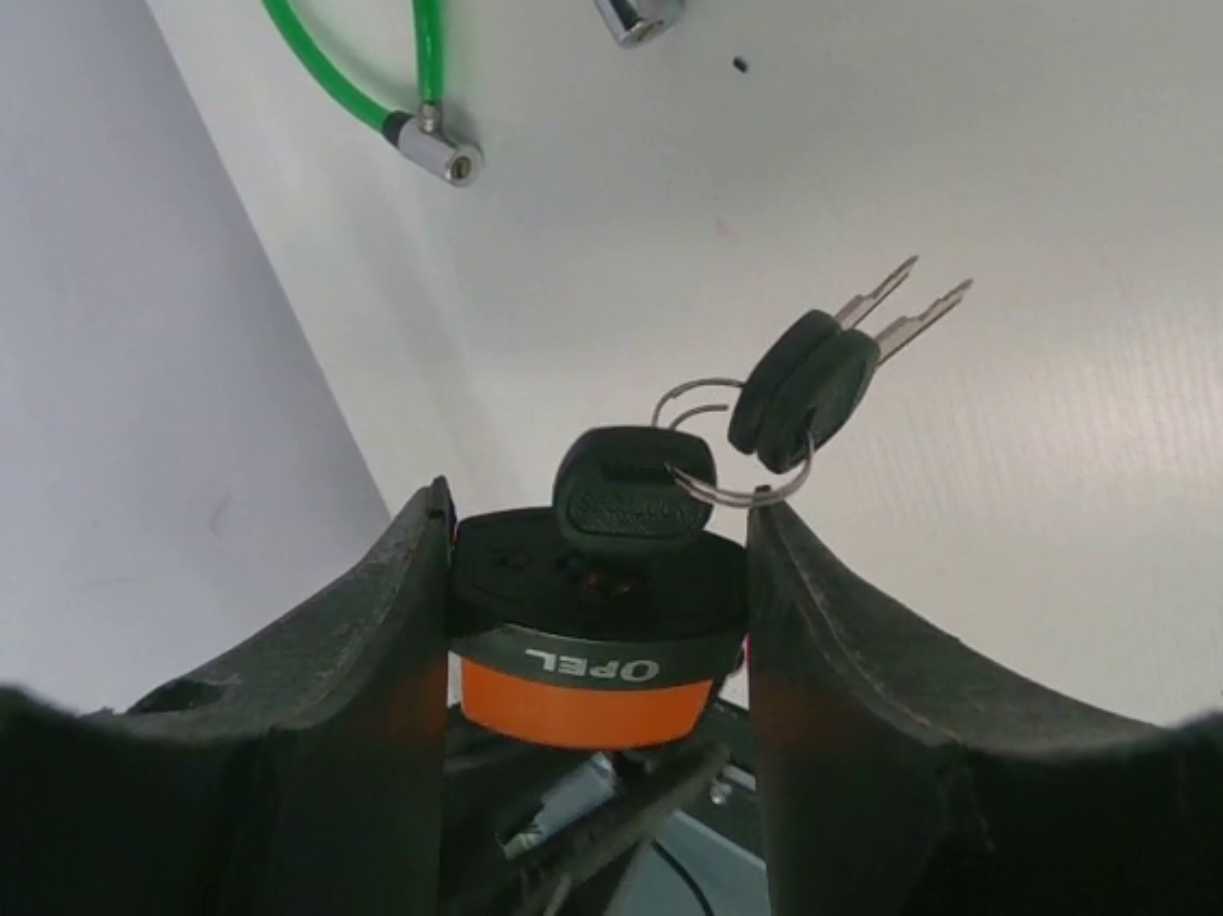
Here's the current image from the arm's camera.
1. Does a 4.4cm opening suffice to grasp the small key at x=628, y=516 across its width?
yes
